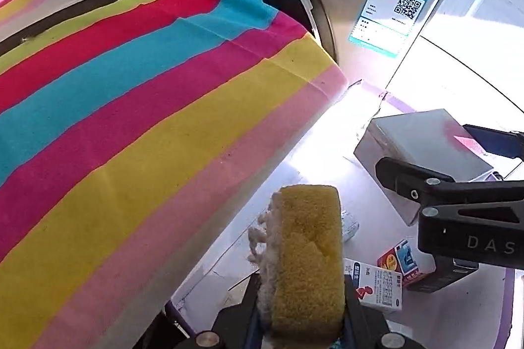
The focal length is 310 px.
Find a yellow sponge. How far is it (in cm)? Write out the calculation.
Location: (301, 262)
Endpoints: (260, 272), (343, 268)
Apparent size = sqrt((343 - 260)^2 + (272 - 268)^2) = 83 px
True size ≈ 2.9 cm
Distance = focal length * true size / apparent size = 310 * 2.9 / 83 = 10.8 cm
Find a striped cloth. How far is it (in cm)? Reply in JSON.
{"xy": [144, 108], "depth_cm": 17.0}
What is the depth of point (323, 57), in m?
0.27
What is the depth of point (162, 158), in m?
0.15
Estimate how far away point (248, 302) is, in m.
0.10
